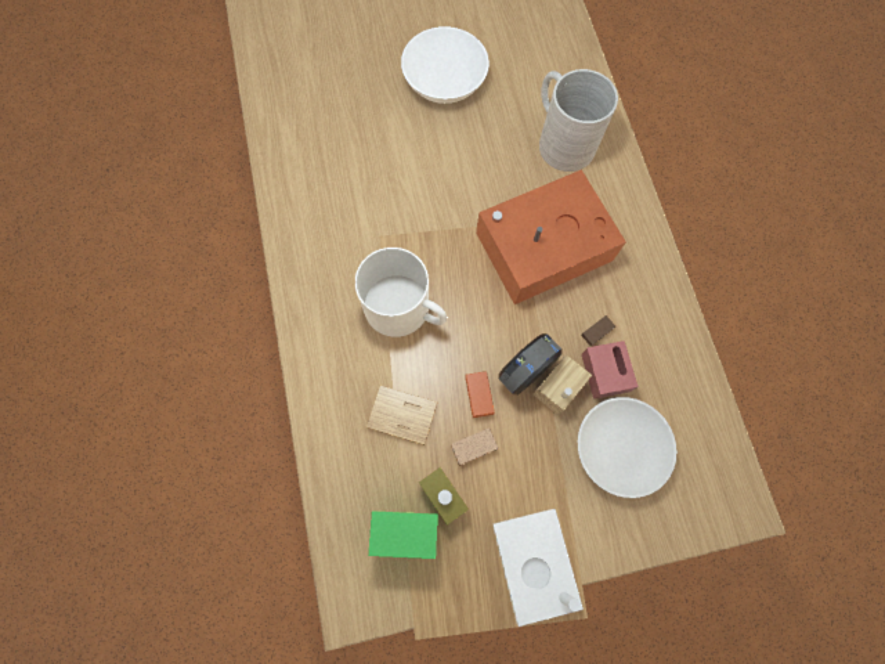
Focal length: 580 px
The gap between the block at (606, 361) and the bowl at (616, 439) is 0.7 cm.
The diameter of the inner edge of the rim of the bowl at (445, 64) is 12.5 cm.
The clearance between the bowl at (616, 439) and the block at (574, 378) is 2.6 cm.
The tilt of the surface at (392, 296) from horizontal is 0°.
